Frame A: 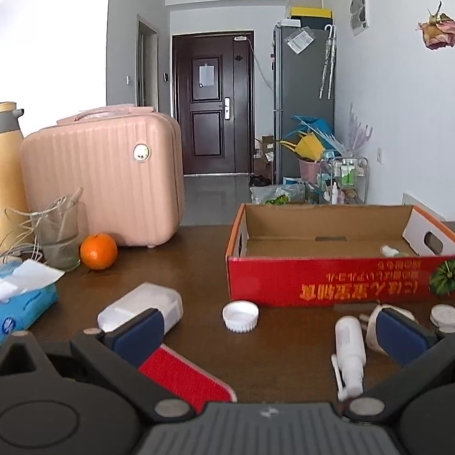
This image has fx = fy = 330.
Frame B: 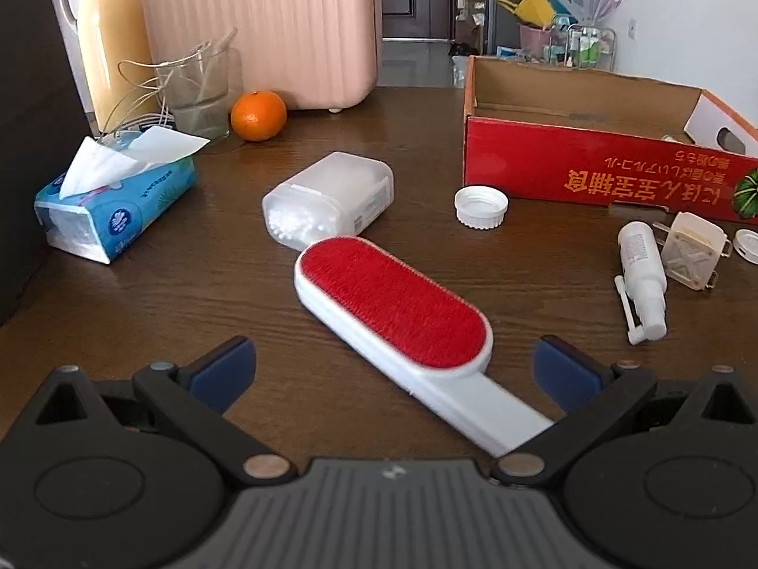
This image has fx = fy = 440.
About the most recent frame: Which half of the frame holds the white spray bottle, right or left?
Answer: right
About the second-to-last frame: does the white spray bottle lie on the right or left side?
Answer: right
